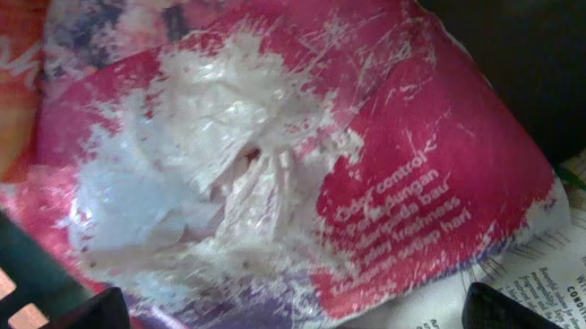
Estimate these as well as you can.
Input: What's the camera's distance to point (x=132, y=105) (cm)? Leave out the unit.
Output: 9.6
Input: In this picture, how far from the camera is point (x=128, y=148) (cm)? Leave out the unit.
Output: 9.7
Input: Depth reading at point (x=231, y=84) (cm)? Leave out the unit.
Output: 9.0
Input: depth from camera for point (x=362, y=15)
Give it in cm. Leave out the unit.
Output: 8.3
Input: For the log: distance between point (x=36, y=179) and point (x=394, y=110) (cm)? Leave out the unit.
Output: 10.2
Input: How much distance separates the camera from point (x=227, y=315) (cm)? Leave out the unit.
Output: 10.5
